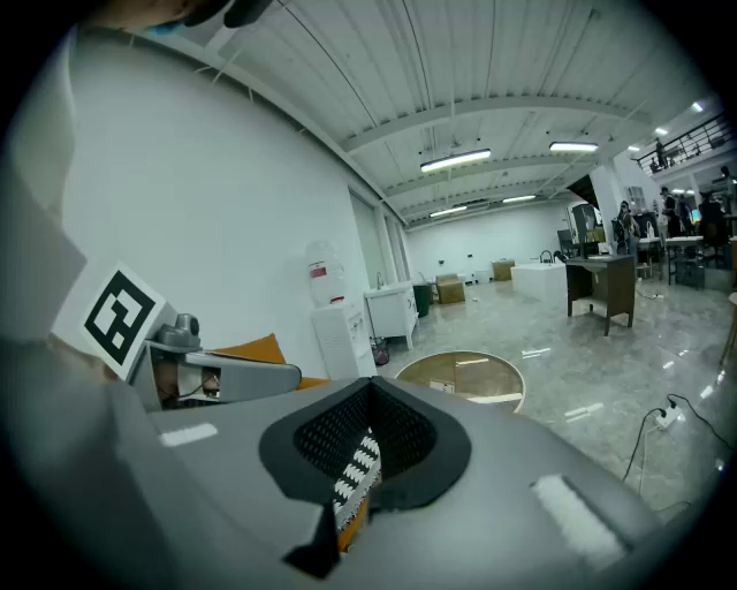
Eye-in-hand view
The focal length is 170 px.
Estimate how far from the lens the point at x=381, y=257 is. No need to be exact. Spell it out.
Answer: Three hundred forty-five centimetres
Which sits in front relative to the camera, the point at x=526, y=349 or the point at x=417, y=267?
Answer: The point at x=526, y=349
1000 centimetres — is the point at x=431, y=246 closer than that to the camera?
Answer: Yes
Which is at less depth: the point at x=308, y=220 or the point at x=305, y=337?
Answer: The point at x=305, y=337
